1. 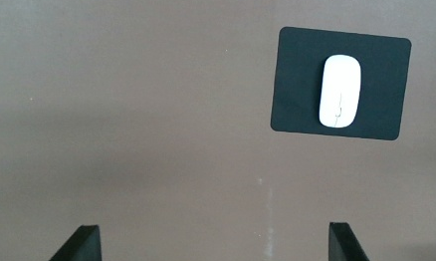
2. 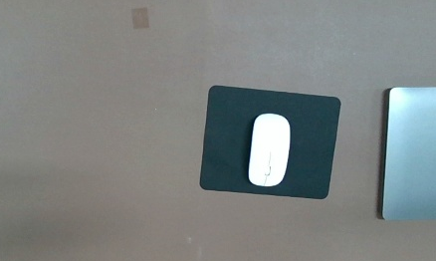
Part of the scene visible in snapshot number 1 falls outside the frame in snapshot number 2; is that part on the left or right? left
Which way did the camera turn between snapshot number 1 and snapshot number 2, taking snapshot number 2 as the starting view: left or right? left
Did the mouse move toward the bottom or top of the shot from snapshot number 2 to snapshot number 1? top
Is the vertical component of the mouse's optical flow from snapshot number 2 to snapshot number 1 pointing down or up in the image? up
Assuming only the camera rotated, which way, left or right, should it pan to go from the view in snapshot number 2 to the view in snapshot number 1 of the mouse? left
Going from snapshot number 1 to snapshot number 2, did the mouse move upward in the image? no
